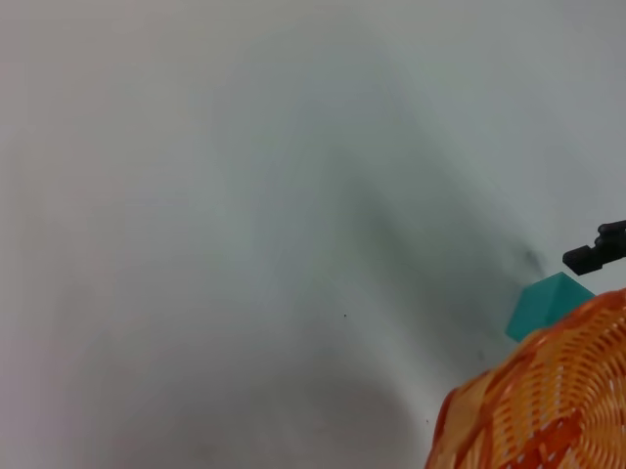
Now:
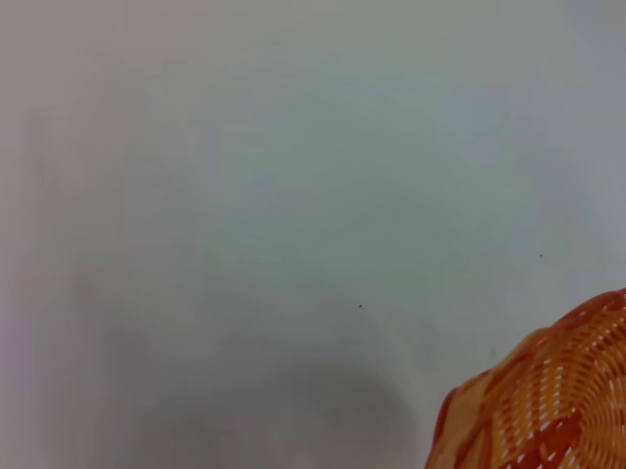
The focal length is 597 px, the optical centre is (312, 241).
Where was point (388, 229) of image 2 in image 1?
[380, 236]
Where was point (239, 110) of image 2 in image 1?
[226, 126]
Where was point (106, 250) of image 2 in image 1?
[100, 271]
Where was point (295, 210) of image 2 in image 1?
[286, 222]
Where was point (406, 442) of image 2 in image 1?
[404, 447]
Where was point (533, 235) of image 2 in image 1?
[527, 236]
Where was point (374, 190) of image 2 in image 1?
[364, 198]
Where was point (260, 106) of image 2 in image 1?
[248, 120]
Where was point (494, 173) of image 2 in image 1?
[486, 175]
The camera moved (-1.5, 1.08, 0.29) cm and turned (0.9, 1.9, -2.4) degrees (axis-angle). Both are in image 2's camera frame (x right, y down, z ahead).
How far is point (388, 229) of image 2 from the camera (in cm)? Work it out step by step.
Match in image 1: (380, 236)
Lens distortion: small
Without the rotation = (380, 236) rotated by (-0.9, -1.9, 2.4) degrees = (360, 248)
Parallax in x = 360 − 388 = -28 px
Pixels from centre = 360 − 312 = 48 px
Depth = (focal length × move right − pixels from centre × move ahead) / parallax = (597 × (-1.5) − 48 × 0.29) / (-28) = (-895.5 − 13.92) / (-28) = -909.42 / (-28) = 32.5 cm
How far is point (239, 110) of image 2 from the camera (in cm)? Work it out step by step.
Match in image 1: (226, 126)
Lens distortion: small
Without the rotation = (226, 126) rotated by (-0.9, -1.9, 2.4) degrees = (211, 131)
Parallax in x = 211 − 239 = -28 px
Pixels from centre = 211 − 312 = -101 px
Depth = (focal length × move right − pixels from centre × move ahead) / parallax = (597 × (-1.5) − (-101) × 0.29) / (-28) = (-895.5 − (-29.29)) / (-28) = -866.21 / (-28) = 30.9 cm
